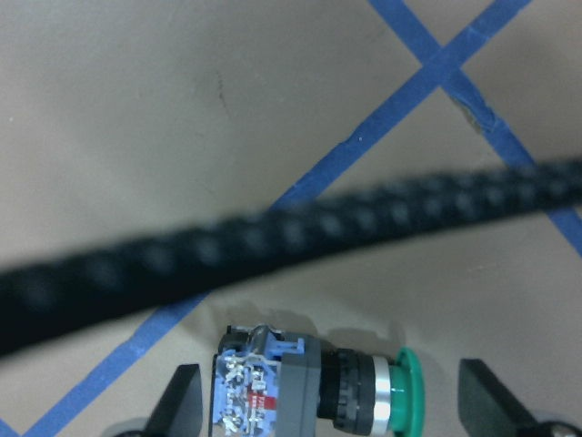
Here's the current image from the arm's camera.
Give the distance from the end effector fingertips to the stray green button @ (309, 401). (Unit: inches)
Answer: My estimate: 0.5 inches.
